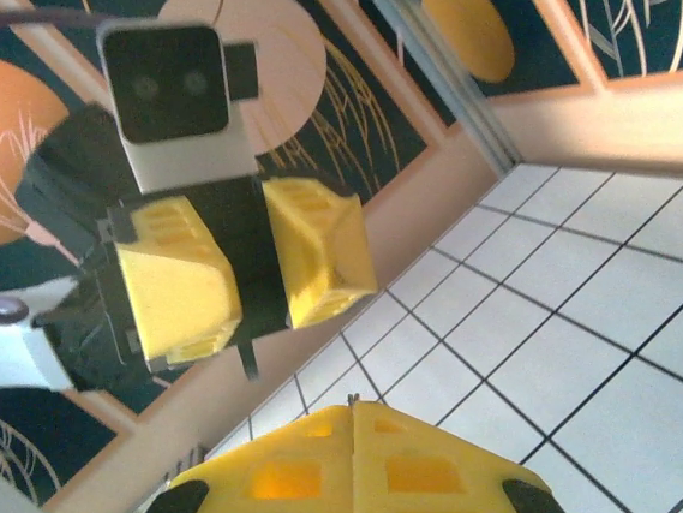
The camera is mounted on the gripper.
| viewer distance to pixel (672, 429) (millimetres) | 329 |
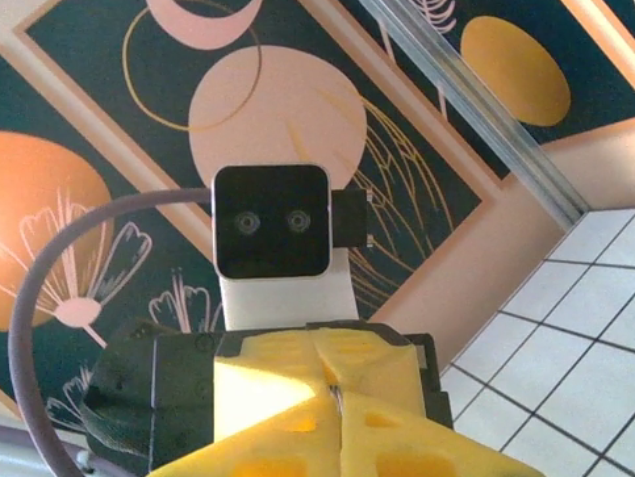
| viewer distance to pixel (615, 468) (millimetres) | 396 |
